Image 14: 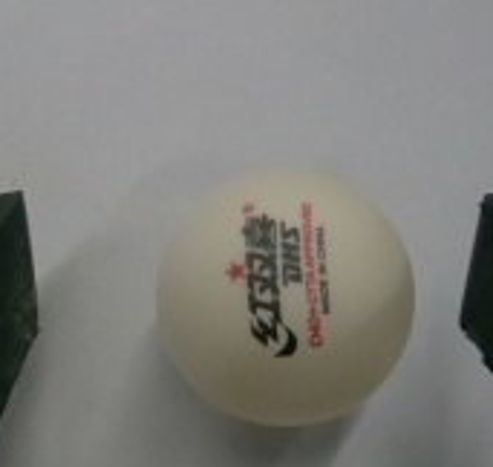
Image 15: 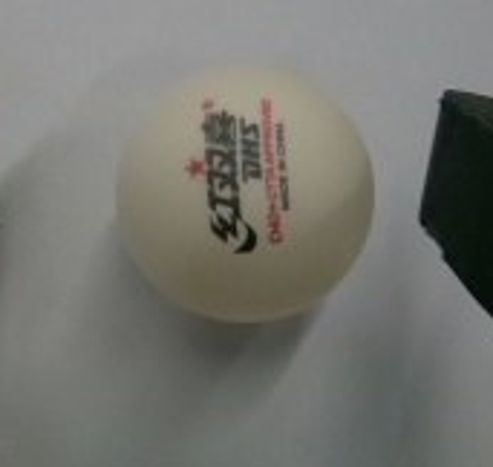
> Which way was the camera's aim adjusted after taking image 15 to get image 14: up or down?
up
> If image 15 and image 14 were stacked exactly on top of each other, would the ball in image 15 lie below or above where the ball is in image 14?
above
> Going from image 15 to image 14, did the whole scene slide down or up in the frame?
down
